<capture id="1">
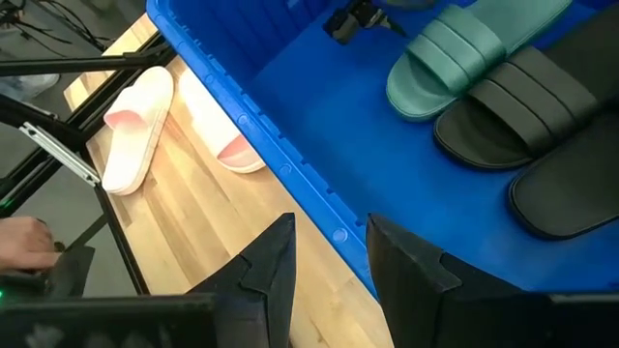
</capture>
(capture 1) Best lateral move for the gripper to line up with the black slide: right.
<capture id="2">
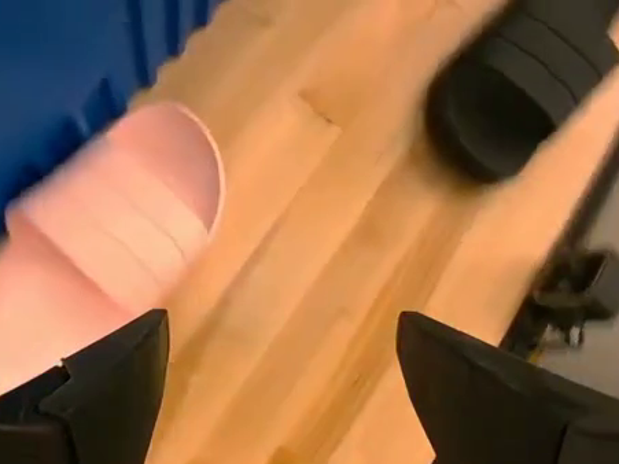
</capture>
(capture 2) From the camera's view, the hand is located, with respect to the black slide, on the left.
